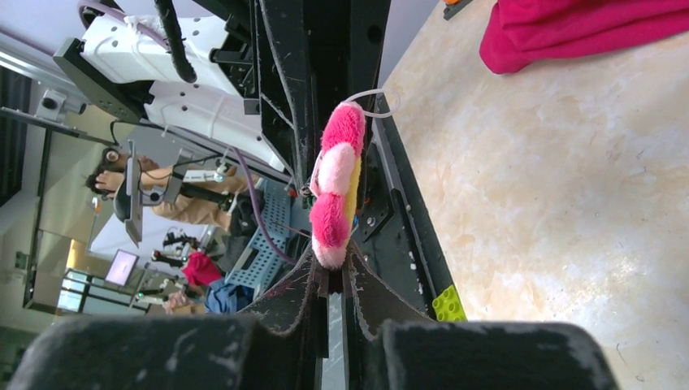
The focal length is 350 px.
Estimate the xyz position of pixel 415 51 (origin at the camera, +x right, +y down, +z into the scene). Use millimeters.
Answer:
(128, -263, 631)

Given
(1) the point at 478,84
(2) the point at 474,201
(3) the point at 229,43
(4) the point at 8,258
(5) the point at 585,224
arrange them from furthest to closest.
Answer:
(4) the point at 8,258 > (1) the point at 478,84 > (2) the point at 474,201 > (3) the point at 229,43 > (5) the point at 585,224

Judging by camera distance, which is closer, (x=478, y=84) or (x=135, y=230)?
(x=478, y=84)

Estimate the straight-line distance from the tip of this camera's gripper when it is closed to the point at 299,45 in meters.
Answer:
0.090

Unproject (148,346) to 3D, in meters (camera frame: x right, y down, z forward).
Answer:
(-0.018, 0.014, 0.032)

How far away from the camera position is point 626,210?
0.226 meters

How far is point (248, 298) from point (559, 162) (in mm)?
1158

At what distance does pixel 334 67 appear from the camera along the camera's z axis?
0.546 feet

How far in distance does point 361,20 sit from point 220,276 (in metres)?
2.915

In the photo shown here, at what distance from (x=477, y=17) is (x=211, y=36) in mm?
365

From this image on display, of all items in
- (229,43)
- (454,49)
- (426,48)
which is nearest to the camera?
(229,43)

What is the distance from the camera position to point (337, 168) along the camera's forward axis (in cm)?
10.0

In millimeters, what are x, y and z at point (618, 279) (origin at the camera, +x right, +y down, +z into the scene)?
(170, 51, 215)

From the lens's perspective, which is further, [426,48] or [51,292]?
[51,292]

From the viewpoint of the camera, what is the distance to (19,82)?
2.826 meters

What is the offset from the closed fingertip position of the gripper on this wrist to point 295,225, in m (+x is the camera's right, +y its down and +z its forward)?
(-0.116, 0.047, 0.705)

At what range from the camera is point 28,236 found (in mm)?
3786

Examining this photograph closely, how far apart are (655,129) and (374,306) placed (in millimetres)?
259

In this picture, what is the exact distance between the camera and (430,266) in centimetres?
39.6

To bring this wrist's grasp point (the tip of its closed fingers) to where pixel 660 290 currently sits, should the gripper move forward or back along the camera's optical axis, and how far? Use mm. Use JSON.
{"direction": "forward", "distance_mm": 46}

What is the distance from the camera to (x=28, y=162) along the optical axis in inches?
146.74

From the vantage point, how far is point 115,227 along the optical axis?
3472 millimetres

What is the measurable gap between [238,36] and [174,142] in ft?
2.042

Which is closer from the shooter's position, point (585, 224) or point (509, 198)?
point (585, 224)

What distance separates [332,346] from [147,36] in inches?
16.69

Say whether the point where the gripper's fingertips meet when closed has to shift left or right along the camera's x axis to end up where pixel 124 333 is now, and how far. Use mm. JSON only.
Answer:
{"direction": "left", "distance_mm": 17}

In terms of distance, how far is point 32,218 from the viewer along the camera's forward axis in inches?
149.28
